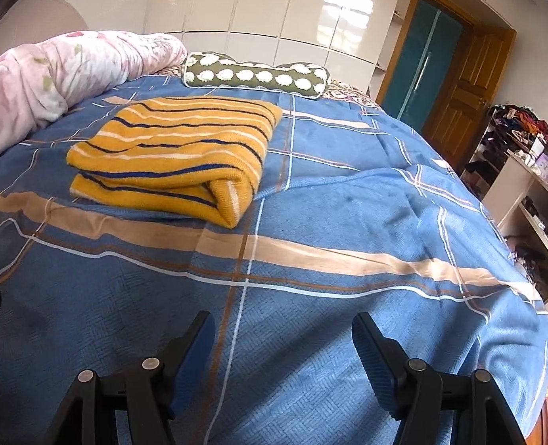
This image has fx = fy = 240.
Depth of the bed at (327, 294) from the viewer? 6.4 in
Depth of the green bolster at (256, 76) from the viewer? 22.5 in
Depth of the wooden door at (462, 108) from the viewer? 73.0 in
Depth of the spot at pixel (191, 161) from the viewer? 7.6 in
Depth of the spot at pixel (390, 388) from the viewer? 2.3 in
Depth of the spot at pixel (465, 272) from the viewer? 8.1 in
